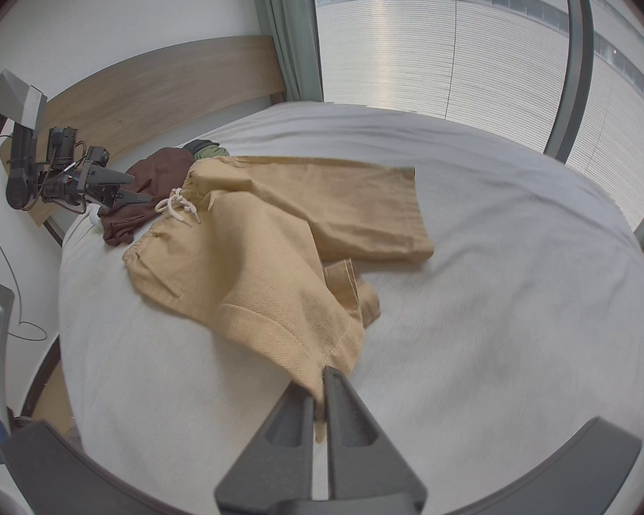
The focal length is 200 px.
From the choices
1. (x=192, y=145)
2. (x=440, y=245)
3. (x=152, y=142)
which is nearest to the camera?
(x=440, y=245)

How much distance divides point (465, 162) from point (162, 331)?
2.128 ft

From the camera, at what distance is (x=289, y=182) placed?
35.5cm

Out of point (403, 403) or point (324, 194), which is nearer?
point (403, 403)

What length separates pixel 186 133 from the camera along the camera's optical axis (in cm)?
75.9

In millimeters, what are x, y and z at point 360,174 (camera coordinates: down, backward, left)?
(-150, -345, -70)

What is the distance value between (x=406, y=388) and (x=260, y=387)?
120 mm

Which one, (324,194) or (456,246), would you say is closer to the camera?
(456,246)

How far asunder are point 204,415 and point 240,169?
44.6 cm

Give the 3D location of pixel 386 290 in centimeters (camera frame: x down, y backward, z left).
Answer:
(3.3, -19.7, -6.5)

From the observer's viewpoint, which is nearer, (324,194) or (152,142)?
(324,194)

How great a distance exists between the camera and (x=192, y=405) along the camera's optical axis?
13.4cm

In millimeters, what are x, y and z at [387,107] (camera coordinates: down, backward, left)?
(-868, -976, -382)

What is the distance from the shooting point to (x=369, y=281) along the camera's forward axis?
0.20 m

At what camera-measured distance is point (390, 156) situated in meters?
0.41

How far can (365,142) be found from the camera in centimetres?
47.0

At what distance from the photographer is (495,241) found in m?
0.23

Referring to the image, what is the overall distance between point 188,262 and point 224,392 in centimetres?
17.8

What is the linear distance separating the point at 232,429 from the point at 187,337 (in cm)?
10.7

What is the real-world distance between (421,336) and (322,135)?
568mm

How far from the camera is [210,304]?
0.659ft

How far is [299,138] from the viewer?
0.53 meters

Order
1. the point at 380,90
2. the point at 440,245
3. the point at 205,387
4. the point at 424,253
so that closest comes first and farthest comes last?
the point at 205,387 → the point at 424,253 → the point at 440,245 → the point at 380,90
